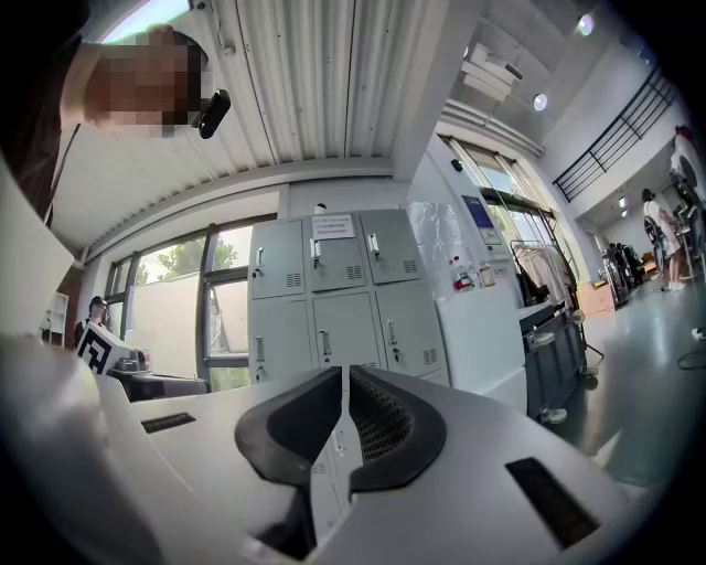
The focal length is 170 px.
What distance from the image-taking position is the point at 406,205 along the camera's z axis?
1.015m

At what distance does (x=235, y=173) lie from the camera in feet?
4.239

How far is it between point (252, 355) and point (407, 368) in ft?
2.220

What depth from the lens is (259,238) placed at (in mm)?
784

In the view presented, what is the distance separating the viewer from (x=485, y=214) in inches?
60.79

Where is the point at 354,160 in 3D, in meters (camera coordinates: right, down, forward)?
(0.026, -1.171, 1.429)

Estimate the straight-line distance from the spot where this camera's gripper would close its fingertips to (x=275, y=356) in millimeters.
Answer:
675

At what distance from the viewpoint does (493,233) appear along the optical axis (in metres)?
1.473

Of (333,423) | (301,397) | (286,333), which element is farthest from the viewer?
(286,333)

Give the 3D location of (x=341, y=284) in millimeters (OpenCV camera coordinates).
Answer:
(-48, 19, 754)

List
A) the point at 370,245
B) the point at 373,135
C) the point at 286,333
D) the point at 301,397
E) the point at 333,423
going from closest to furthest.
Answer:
1. the point at 301,397
2. the point at 333,423
3. the point at 286,333
4. the point at 370,245
5. the point at 373,135

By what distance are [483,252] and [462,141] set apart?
3105mm

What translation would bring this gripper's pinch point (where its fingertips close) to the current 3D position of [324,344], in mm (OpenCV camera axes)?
(-108, 222, 567)

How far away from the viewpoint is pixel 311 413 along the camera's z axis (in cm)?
7.2

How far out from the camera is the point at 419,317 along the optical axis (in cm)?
73.4

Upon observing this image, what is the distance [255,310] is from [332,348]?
15.07 inches

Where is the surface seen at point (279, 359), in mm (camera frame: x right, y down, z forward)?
(-306, 336, 635)

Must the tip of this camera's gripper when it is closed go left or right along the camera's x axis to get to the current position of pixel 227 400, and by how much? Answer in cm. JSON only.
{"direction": "left", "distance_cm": 4.8}

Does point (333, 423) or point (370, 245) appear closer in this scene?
point (333, 423)

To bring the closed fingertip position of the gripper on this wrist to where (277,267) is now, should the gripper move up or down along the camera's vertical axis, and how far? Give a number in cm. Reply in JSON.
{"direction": "up", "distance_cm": 11.2}

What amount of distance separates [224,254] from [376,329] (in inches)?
66.10

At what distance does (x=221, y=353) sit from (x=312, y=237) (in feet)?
4.611

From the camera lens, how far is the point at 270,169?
4.327ft

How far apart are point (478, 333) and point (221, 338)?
1936mm

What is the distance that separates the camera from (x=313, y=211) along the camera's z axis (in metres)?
1.326

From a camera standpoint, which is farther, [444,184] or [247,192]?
[444,184]

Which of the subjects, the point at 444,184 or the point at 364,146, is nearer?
the point at 364,146
